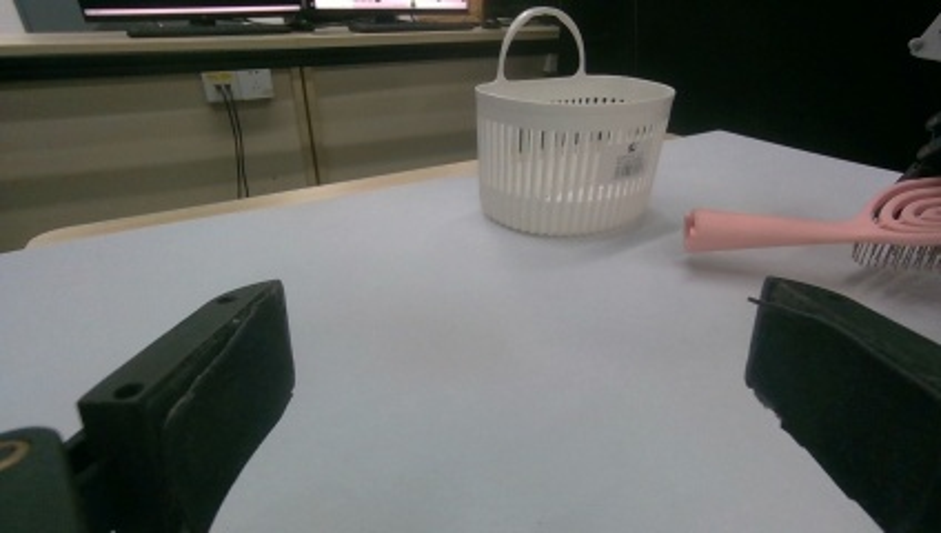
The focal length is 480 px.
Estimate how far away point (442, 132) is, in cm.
163.9
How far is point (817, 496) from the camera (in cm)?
17.9
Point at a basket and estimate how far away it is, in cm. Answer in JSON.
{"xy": [575, 156], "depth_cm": 33.3}
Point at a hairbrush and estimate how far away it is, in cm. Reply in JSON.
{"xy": [780, 229], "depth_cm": 30.5}
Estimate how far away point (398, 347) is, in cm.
25.6
